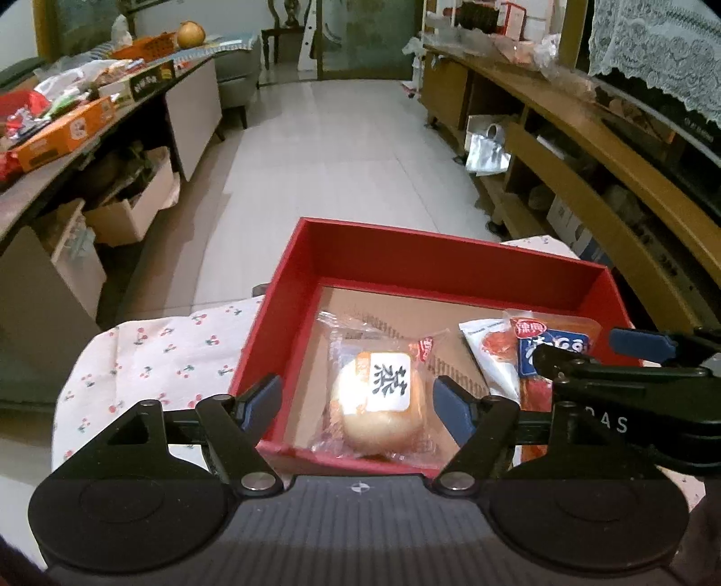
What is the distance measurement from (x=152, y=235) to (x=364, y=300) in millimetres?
563

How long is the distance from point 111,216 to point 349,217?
576 millimetres

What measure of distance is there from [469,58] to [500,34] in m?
0.304

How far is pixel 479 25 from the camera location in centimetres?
90.6

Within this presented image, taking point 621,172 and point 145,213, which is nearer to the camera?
point 621,172

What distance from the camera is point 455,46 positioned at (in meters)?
0.821

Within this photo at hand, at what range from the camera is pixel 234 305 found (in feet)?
0.955

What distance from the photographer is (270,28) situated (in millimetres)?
2355

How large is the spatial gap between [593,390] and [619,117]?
0.881m

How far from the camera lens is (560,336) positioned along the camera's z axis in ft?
0.716

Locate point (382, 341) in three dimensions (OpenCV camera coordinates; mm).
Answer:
(13, 22, 195)

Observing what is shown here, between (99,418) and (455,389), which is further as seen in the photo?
(99,418)

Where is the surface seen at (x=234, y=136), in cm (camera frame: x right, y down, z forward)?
(-53.9, -71.9, 124.9)

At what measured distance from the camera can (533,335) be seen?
226mm

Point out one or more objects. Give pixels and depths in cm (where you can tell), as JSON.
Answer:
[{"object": "orange box", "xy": [64, 134]}, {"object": "clear wrapper", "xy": [380, 400]}, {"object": "cherry-print cloth", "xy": [157, 357], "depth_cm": 24.8}, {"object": "red open box", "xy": [432, 259], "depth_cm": 27.8}, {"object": "white packet", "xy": [490, 348], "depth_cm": 24.7}]

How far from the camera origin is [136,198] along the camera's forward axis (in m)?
0.567

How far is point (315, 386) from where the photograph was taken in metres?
0.248

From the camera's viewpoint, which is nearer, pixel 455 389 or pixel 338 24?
pixel 455 389
